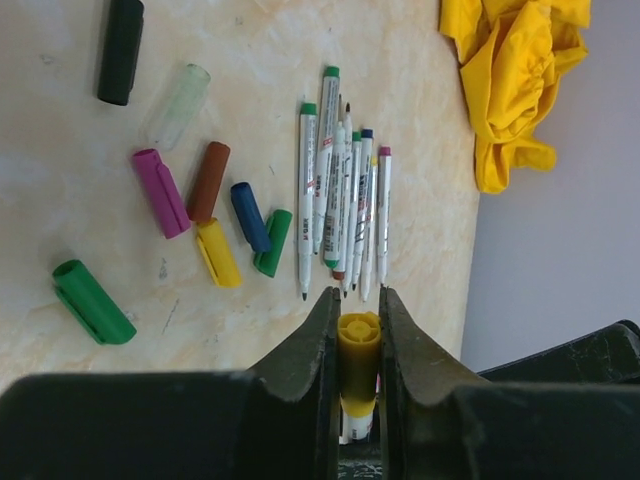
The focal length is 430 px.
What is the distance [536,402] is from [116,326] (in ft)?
0.619

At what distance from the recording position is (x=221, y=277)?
0.240 meters

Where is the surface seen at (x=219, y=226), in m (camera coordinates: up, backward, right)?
(0.007, -0.231, -0.052)

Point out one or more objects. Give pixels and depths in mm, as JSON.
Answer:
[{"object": "yellow cap", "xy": [359, 345], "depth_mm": 109}]

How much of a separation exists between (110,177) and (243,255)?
0.297 ft

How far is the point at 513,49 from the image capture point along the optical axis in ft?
1.601

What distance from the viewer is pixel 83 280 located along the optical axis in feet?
0.579

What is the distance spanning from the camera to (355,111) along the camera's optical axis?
1.111 ft

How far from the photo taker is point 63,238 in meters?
0.177

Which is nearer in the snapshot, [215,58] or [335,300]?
[335,300]

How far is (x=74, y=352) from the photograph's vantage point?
0.188 meters

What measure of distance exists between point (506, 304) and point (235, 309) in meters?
0.642

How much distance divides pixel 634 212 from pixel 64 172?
0.750 metres

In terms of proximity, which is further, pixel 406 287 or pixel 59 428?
pixel 406 287

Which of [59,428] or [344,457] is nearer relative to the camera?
[59,428]

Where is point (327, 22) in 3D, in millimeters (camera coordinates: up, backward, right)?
(148, -293, 5)

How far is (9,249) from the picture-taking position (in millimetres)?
163

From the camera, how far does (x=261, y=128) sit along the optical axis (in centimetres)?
25.8
